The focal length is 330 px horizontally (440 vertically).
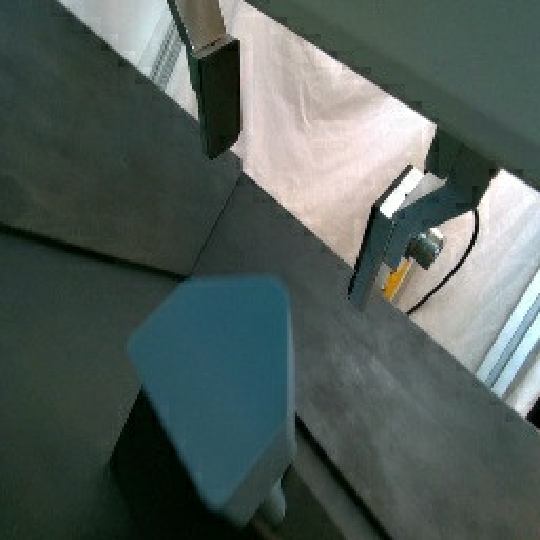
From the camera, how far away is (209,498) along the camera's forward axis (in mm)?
103

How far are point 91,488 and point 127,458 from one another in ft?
0.07

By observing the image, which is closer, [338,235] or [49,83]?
[49,83]

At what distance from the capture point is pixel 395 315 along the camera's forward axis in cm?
46.0

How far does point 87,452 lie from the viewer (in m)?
0.20

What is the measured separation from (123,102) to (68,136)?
0.09 meters

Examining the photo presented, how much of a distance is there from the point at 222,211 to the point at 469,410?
418 mm

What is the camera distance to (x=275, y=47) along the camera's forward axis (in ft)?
2.58

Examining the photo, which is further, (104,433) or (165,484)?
(104,433)

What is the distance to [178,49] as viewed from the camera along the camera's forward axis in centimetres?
93.9

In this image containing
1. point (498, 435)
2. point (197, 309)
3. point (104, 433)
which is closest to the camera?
point (197, 309)

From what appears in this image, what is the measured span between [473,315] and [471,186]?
49.8 centimetres

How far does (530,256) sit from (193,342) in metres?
0.55

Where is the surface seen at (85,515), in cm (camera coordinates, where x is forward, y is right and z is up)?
(17.0, -9.3, -9.5)

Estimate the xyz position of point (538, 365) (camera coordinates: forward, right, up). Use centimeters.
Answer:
(43.5, 36.6, -9.4)

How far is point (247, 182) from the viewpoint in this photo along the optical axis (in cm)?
61.8

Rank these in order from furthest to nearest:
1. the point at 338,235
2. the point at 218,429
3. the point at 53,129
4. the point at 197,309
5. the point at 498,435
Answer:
1. the point at 338,235
2. the point at 498,435
3. the point at 53,129
4. the point at 197,309
5. the point at 218,429

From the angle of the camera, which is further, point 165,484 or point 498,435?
point 498,435

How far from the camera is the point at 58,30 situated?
0.36 meters

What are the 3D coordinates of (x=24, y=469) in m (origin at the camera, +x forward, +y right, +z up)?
(0.168, -0.123, -0.076)

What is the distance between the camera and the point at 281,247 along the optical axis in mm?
527

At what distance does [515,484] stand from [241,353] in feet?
1.25

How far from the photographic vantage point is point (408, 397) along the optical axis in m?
0.39
